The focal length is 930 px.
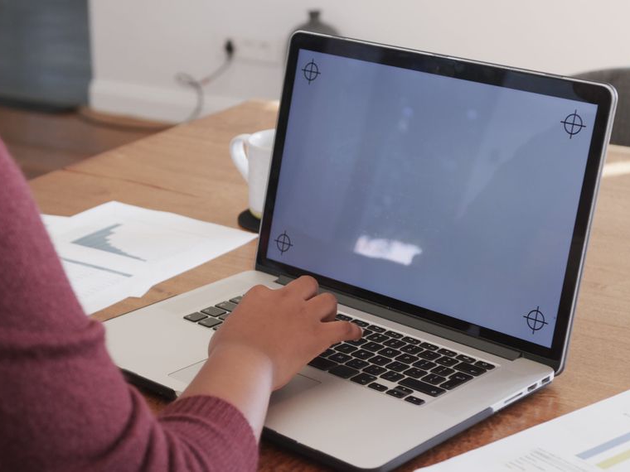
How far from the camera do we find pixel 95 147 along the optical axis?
144 inches

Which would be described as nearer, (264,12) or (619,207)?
(619,207)

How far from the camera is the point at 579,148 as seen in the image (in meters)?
0.78

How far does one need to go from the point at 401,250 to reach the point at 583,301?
9.1 inches

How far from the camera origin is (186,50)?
377 centimetres

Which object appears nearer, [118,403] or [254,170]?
[118,403]

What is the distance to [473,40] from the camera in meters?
3.17

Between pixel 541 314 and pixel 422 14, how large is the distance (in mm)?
2558

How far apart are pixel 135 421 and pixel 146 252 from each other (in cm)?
59

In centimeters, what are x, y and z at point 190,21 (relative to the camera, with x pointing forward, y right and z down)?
(371, -50, -85)

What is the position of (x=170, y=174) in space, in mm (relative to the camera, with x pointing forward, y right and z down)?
(1375, -213, -91)

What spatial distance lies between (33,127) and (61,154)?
1.38ft

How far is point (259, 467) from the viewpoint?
0.70 m

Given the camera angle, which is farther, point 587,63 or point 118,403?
point 587,63

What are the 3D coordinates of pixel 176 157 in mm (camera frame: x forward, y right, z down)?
(1441, -214, -121)

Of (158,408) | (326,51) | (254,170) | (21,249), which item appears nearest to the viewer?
(21,249)

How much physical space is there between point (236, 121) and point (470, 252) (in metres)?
0.83

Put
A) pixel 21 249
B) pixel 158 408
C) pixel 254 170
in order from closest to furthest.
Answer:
1. pixel 21 249
2. pixel 158 408
3. pixel 254 170

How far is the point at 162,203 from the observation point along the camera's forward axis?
4.16ft

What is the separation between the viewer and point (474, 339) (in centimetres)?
85

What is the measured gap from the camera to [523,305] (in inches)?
32.3

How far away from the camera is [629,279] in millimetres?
1033

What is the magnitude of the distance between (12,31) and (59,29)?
272 millimetres
